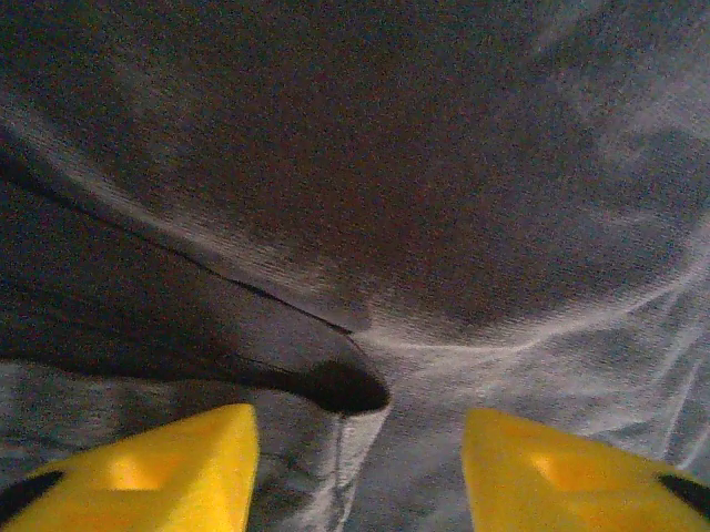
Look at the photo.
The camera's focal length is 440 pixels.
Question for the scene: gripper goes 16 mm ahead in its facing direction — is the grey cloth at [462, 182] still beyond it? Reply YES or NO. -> YES.
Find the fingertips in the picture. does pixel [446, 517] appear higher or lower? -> Lower.
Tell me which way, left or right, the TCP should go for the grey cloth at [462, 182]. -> right
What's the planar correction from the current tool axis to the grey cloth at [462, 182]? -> Right by 23 mm, then up by 45 mm.
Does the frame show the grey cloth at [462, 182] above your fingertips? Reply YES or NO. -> YES.
